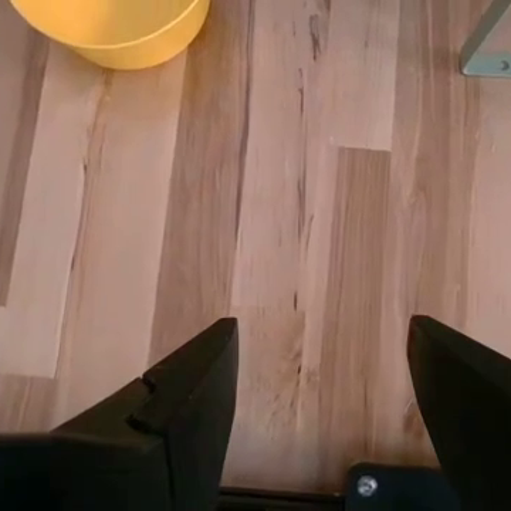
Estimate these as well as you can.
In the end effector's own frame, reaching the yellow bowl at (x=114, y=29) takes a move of 12 cm left, 9 cm up and 22 cm forward.
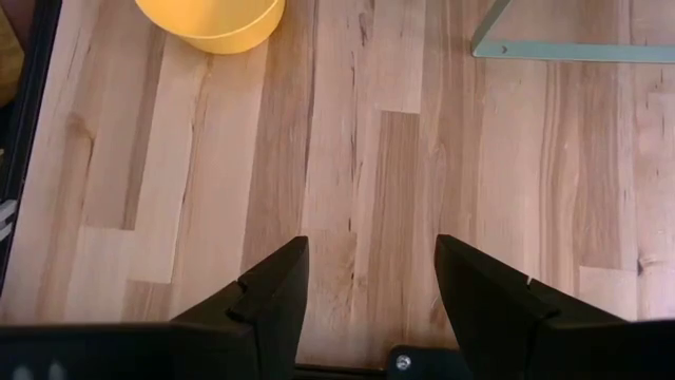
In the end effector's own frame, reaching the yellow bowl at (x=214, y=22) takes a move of 12 cm left, 9 cm up and 22 cm forward.
